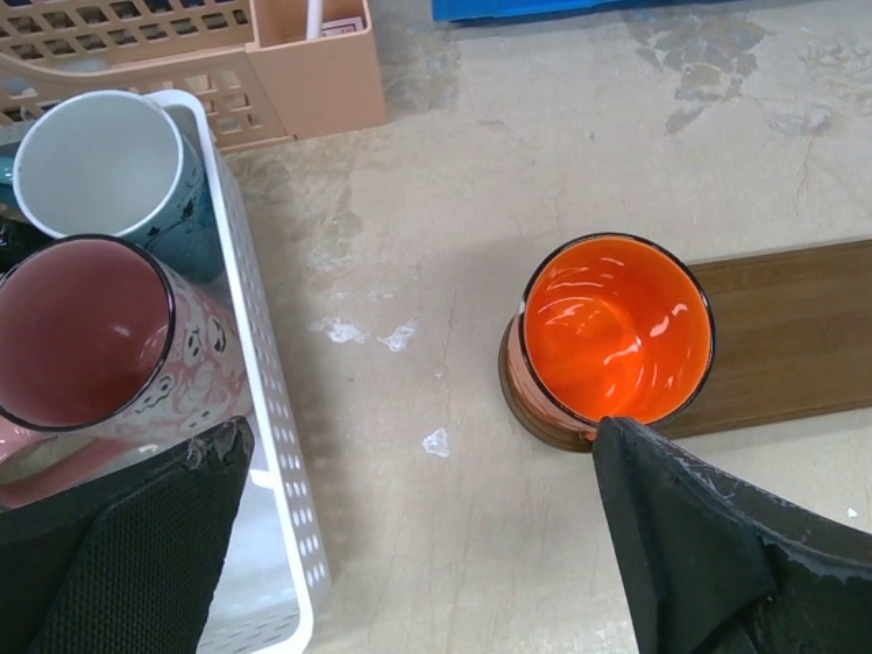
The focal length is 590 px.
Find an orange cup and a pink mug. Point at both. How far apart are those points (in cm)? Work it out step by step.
Orange cup: at (611, 330), depth: about 33.9 cm
Pink mug: at (105, 346), depth: about 31.4 cm
Difference across the image: about 27.9 cm
Depth difference = 33.9 - 31.4 = 2.5 cm
Straight-line distance = sqrt(difference across the image^2 + depth difference^2) = sqrt(27.9^2 + 2.5^2) = 28.0 cm
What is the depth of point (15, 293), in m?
0.25
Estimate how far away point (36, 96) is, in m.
0.31
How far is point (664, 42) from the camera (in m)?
0.42
